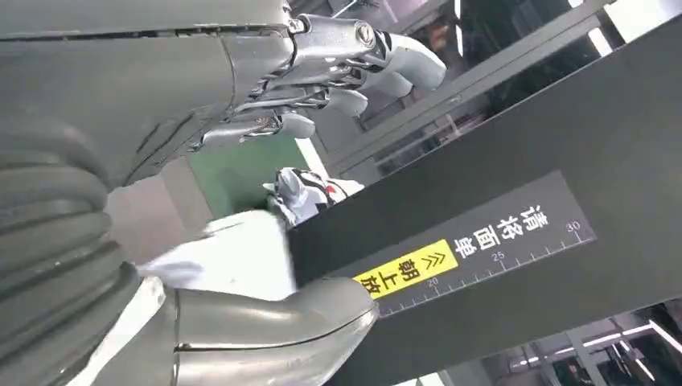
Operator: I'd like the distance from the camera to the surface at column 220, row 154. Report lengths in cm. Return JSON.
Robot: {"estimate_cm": 46.1}
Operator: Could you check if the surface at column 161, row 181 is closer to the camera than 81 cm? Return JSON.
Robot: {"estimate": true}
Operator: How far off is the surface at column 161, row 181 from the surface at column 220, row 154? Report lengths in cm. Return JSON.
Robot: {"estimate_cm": 12.8}
